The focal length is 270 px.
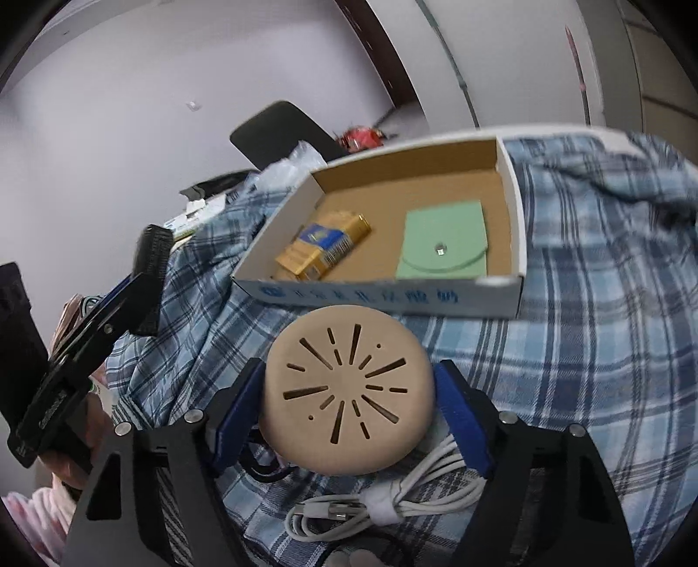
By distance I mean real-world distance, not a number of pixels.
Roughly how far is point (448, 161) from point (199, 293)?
0.366m

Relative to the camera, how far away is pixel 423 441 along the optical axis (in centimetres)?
12.4

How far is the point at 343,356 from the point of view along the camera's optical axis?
11.5cm

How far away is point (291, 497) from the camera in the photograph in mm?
127

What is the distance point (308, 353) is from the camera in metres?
0.114

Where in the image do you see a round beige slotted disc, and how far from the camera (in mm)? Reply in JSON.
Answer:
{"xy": [349, 393], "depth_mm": 105}

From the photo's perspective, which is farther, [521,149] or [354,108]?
[354,108]

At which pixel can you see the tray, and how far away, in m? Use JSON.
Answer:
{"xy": [380, 297], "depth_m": 0.172}

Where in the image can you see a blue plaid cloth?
[589, 332]

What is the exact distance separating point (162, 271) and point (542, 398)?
0.722ft

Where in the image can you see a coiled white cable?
(384, 506)

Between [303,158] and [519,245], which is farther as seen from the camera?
[303,158]

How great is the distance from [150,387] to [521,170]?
528 millimetres

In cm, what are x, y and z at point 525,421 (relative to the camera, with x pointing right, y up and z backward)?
(9.1, -6.6, -10.2)

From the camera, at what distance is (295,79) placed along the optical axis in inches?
75.68

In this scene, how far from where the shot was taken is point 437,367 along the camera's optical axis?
0.111 meters

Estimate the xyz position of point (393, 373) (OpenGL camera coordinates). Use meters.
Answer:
(0.020, -0.035, -0.110)

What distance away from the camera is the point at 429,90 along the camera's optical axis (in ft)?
3.222

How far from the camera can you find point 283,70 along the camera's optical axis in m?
1.794

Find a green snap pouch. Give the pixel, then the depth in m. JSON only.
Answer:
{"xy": [445, 253], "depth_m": 0.190}

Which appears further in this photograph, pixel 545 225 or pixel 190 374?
pixel 190 374

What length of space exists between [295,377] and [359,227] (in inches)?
6.89
